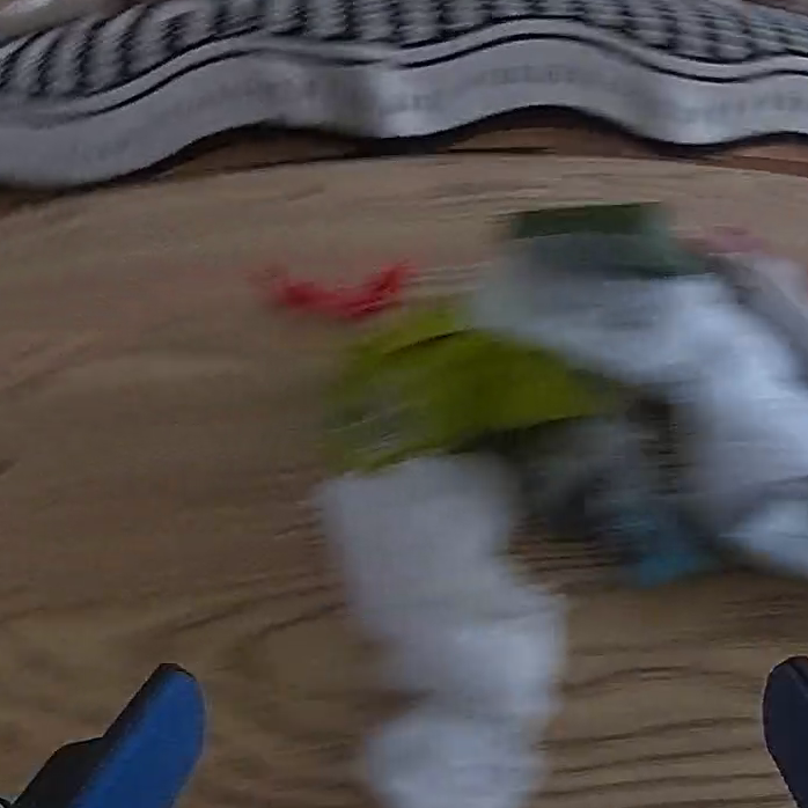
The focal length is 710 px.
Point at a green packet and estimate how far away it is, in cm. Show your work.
Position in the image: (431, 384)
Edges: (441, 304), (475, 443)
Span in pixels = √((475 - 441)² + (443 - 304)²) = 143 px
Physical span ≈ 5.3 cm
Depth = focal length · physical span / span in pixels = 710 · 5.3 / 143 = 26.3 cm
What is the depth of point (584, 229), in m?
0.231
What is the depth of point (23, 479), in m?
0.259
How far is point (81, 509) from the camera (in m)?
0.250
